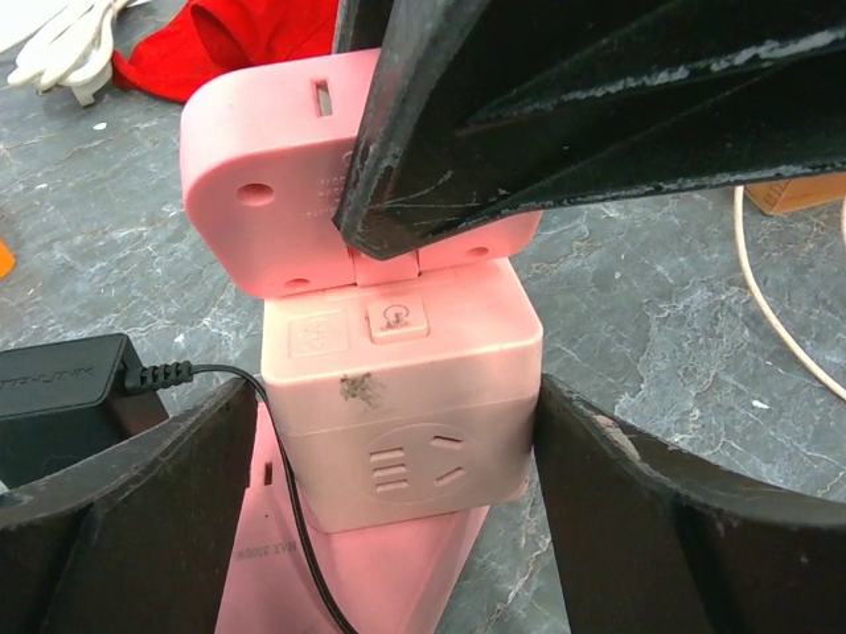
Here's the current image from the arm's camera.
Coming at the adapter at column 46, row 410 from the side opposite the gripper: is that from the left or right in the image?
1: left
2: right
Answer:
1: left
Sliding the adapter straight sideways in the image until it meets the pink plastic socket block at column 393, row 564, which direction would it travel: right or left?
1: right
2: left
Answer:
1: right
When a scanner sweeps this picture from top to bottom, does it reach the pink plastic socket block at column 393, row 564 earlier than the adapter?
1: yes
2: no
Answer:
2: no
